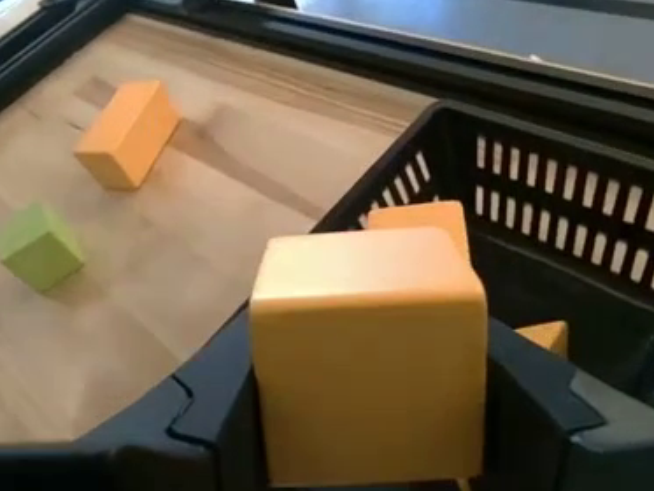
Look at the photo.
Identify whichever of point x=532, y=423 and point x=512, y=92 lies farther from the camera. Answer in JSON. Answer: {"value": "point x=512, y=92"}
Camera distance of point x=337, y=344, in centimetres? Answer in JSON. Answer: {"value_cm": 7.8}
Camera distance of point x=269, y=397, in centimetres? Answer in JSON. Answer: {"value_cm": 8.1}
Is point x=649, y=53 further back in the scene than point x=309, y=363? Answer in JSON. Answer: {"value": true}
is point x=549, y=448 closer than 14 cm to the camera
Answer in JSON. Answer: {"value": true}
